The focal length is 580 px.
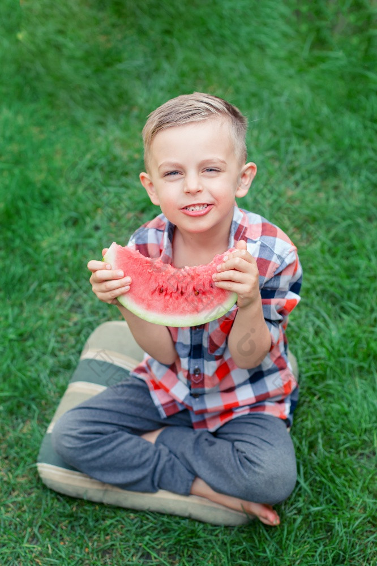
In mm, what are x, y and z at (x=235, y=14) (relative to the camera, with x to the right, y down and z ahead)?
(369, -2120, 4566)

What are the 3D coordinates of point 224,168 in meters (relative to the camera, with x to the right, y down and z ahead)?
(0.13, -0.41, 2.08)

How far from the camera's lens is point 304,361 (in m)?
2.99

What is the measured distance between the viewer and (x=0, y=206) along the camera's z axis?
12.5 feet

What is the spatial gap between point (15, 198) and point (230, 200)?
2.19 m

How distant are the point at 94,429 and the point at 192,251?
0.90 meters

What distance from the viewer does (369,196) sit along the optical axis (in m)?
3.65

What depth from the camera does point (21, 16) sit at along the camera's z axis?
4812 mm

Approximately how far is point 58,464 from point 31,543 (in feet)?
1.12

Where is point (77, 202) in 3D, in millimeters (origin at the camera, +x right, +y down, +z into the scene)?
(-739, -538, 3861)

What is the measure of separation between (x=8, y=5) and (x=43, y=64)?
2.44ft

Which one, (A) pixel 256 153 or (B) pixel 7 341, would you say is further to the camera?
(A) pixel 256 153

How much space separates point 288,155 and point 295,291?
1.73 meters

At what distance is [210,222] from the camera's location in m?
2.07

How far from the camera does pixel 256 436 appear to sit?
7.97 ft

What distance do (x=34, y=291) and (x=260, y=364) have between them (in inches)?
64.8

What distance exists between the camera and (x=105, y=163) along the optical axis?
13.3ft

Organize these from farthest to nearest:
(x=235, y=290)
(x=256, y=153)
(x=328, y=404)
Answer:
(x=256, y=153) > (x=328, y=404) > (x=235, y=290)

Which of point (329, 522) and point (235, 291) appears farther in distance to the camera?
point (329, 522)

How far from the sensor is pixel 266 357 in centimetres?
244

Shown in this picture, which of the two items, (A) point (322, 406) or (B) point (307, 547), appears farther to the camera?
(A) point (322, 406)

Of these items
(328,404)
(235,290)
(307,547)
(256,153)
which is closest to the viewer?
(235,290)

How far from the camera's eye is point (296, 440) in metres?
2.68
